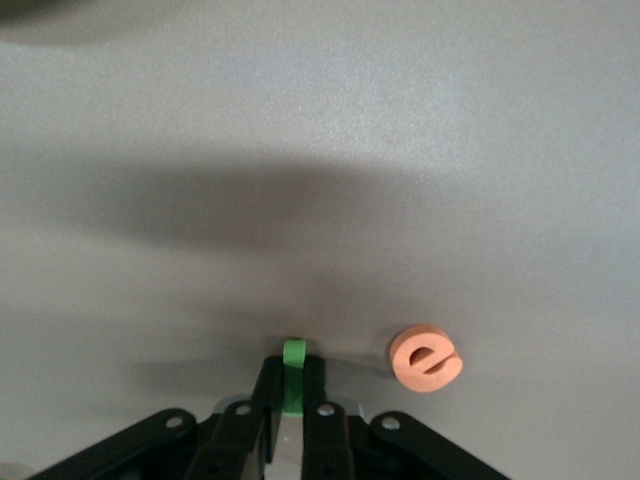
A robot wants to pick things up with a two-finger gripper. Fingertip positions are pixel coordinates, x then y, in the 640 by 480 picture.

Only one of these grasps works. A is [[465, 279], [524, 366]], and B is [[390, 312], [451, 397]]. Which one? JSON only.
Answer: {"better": "B", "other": "misses"}

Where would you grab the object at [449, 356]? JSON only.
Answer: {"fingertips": [[368, 381], [476, 329]]}

